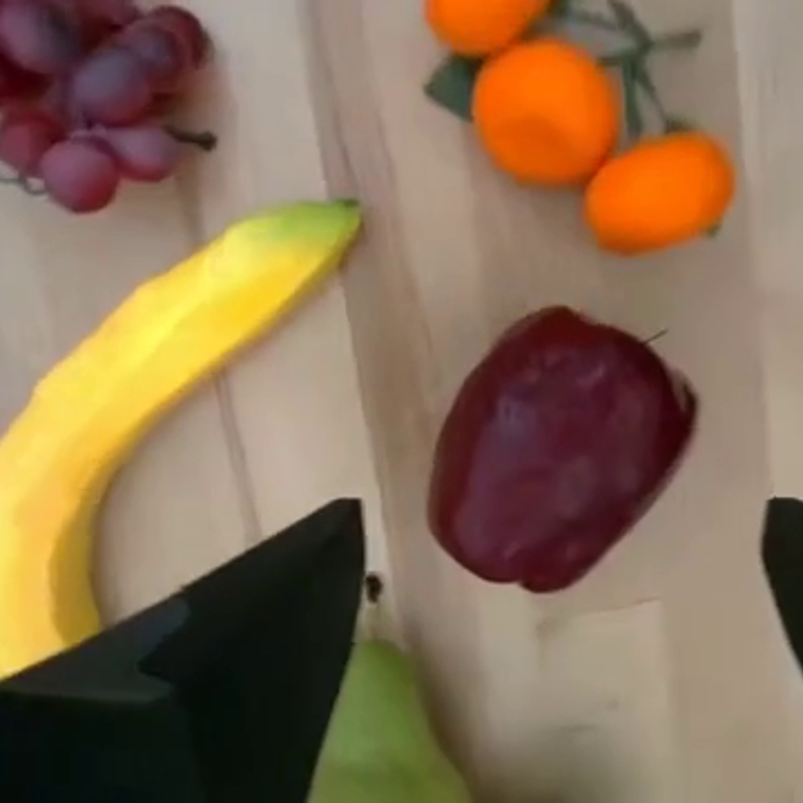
Question: If the dark red apple were pushed sideways toward the image's nearest edge, would it go left or right?
Answer: Right

Question: If this photo were mirrored by mistake, on which side of the banana would the dark red apple appear, right or left?
Answer: Left

Question: A crop window starts centred on the image; to bring it closer to the banana, should it slide left or right?
Answer: Left

